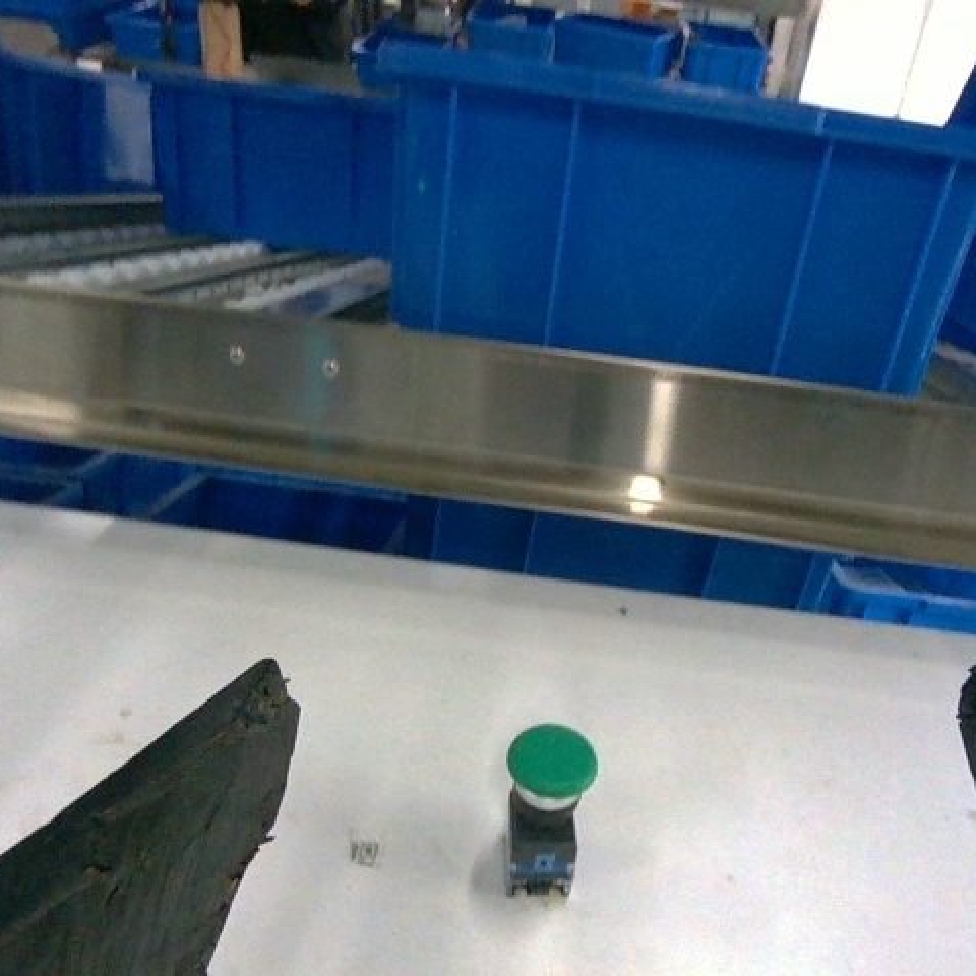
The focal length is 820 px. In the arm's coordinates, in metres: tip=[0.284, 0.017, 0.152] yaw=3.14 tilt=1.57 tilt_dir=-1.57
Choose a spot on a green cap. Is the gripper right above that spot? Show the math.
Green cap: pixel (550, 757)
Where the gripper would land: below the image
Gap right in the image ≈ 0.005 m
Gap up in the image ≈ 0.166 m
Image right, in the arm's axes = (cos(yaw), sin(yaw)) = (cos(3.14), sin(3.14)) = (-1.000, 0.002)
Image up, in the arm's axes = (-sin(yaw), cos(yaw)) = (-0.002, -1.000)
Move = gap right · image right + gap up · image up = 0.005 · (-1.000, 0.002) + 0.166 · (-0.002, -1.000) = (-0.005, -0.166) m
New position = tip + move = (0.284, 0.017) + (-0.005, -0.166) = (0.279, -0.149) m
Length of the move = √((-0.005)² + (-0.166)²) = 0.166 m
Lined up (within 0.02 m)? 0.166 ≥ 0.02, so no
